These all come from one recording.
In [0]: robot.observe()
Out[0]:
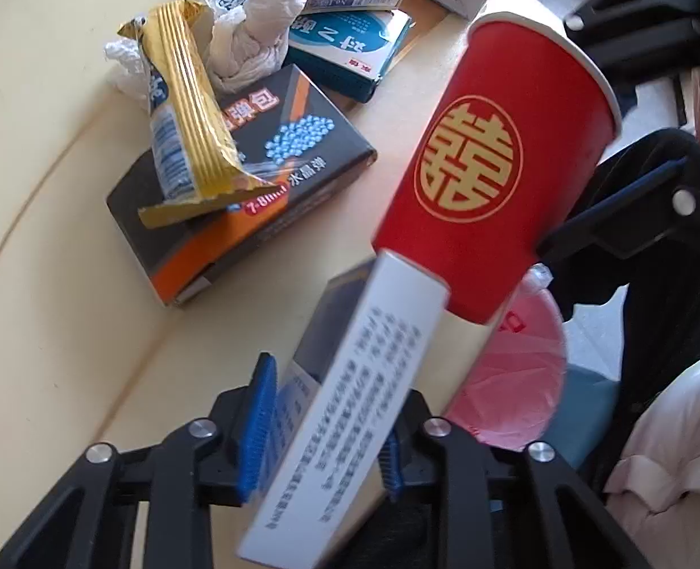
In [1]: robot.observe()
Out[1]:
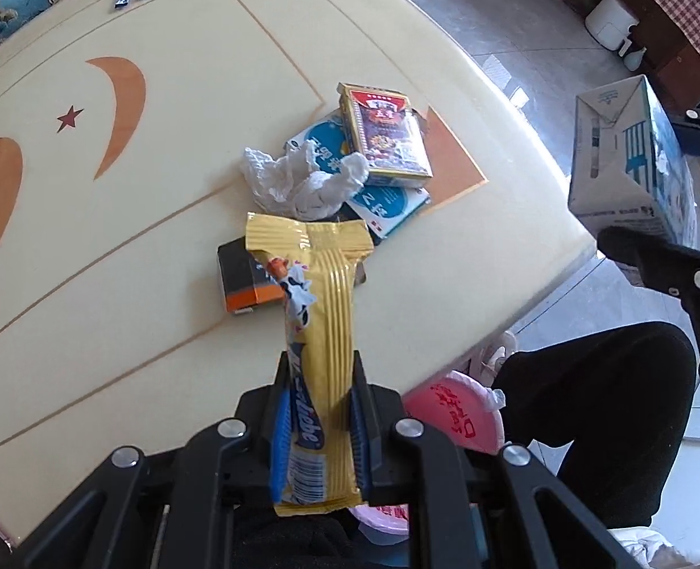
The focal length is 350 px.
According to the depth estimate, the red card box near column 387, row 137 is 9.9 inches from the camera.
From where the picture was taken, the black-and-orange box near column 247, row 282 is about 9.1 inches away.
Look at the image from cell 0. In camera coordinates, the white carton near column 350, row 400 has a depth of 2.9 inches.
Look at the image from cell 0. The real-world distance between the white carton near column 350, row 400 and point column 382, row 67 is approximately 5.3 inches.
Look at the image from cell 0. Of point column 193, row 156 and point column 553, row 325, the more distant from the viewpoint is point column 553, row 325.
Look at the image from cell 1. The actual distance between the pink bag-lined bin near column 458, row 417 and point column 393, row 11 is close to 25.0 inches.
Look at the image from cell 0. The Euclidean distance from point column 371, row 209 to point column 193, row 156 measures 3.3 inches.
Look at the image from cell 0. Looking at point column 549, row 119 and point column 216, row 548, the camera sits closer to point column 549, row 119.
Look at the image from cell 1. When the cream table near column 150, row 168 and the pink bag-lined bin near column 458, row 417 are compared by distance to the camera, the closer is the cream table.
